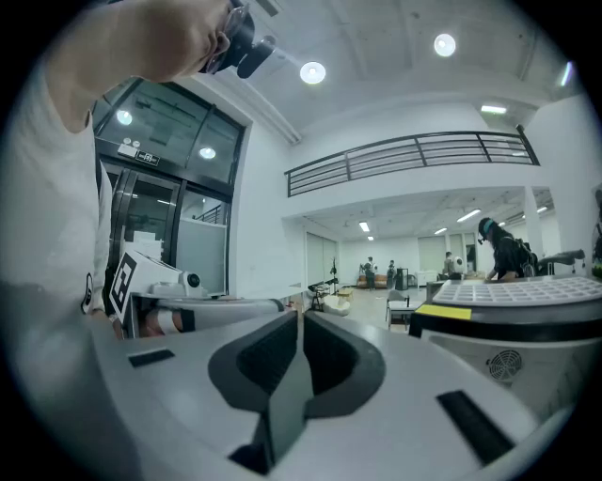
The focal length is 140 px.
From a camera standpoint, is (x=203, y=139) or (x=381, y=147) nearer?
(x=203, y=139)

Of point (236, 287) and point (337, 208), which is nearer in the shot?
point (236, 287)

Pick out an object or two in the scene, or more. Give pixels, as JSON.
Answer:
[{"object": "fridge", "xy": [527, 323]}]

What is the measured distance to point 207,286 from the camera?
82.67 inches

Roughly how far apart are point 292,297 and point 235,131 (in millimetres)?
4107

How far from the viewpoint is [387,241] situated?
6760 mm

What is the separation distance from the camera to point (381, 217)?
3656 mm

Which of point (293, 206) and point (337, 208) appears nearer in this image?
point (337, 208)

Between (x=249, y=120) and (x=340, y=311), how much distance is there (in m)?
5.622

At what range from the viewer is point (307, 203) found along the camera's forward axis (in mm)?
3107

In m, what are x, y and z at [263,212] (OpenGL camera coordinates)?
(-0.881, 0.611, -2.982)

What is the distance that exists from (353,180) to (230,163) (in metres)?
2.616

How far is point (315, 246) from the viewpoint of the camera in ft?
17.614

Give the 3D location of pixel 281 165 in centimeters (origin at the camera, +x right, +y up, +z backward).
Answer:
(-62.2, 207.9, -361.0)

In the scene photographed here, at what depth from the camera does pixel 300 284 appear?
403.4 cm

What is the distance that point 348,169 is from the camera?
2836 mm

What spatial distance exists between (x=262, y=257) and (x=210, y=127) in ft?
9.895

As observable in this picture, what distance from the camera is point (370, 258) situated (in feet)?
22.812
